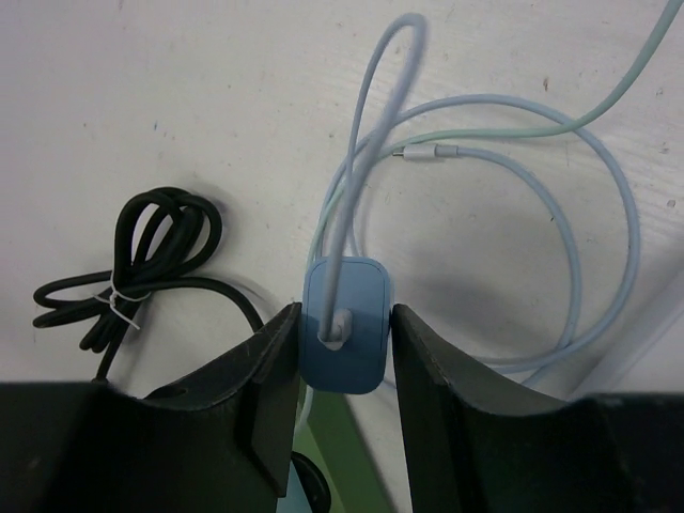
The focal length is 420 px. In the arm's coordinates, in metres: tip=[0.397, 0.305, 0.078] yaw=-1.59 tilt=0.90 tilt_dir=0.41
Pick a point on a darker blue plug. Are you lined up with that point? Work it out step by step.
Darker blue plug: pixel (347, 345)
Going straight down, the gripper lands at: (346, 313)
Gap right in the image ≈ 0.006 m
Gap up in the image ≈ -0.008 m
Image right, in the arm's axes = (cos(yaw), sin(yaw)) = (cos(-1.59), sin(-1.59)) = (-0.019, -1.000)
Image up, in the arm's axes = (-sin(yaw), cos(yaw)) = (1.000, -0.019)
Move = gap right * image right + gap up * image up = 0.006 * (-0.019, -1.000) + (-0.008) * (1.000, -0.019) = (-0.008, -0.006) m
New position = tip + move = (0.397, 0.305) + (-0.008, -0.006) = (0.389, 0.299) m
Distance to move = sqrt((-0.008)^2 + (-0.006)^2) = 0.010 m
Lined up (within 0.02 m)? 0.010 < 0.02, so yes
